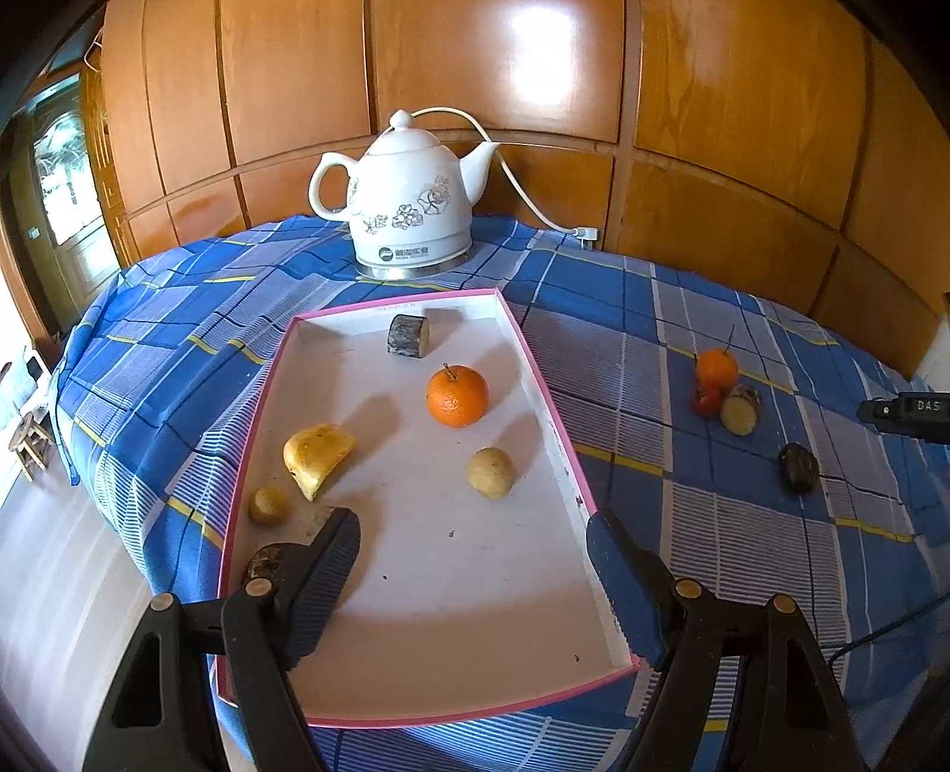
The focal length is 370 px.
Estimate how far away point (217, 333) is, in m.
0.33
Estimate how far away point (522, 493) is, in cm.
20.5
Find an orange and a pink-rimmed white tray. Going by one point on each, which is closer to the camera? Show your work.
Orange: pixel (456, 395), depth ≈ 21.8 cm
Pink-rimmed white tray: pixel (473, 607), depth ≈ 16.1 cm
Compare the depths: 16.1 < 21.8
Closer to the camera: pink-rimmed white tray
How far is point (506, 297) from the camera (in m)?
0.36
